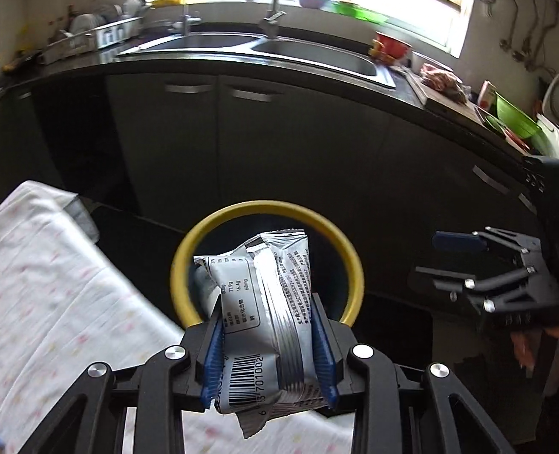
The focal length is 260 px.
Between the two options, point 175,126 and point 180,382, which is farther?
point 175,126

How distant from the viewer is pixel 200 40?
30.53 inches

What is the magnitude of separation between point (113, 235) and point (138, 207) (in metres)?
0.18

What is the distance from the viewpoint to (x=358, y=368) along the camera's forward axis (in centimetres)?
6.9

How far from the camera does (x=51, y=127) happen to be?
76.9 centimetres

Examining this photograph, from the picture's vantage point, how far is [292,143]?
2.005 feet

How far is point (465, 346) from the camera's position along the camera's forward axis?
0.90m

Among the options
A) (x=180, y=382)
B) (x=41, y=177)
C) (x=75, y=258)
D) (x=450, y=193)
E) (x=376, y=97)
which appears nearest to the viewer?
(x=180, y=382)

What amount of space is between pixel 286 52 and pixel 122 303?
2.917 ft

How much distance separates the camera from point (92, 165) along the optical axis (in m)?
0.88

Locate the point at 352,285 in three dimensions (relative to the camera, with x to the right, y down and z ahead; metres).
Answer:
(0.090, 0.071, 0.308)

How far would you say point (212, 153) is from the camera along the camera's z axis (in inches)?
27.39

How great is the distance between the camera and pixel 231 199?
2.669ft

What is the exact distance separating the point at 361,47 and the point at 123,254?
1.27m

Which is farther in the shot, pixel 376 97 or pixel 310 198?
pixel 310 198

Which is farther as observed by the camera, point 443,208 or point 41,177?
point 41,177

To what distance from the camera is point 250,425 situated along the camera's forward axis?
0.09 m

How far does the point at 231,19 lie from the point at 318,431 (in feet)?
4.11

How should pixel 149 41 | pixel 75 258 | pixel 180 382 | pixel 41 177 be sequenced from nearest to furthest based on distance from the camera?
pixel 180 382
pixel 75 258
pixel 149 41
pixel 41 177

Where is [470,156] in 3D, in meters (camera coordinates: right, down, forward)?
(0.443, -0.168, 0.473)

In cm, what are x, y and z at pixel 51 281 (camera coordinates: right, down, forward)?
(-24.7, 5.6, 20.0)

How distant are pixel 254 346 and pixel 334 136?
0.55 meters

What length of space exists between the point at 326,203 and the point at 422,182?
0.27 m
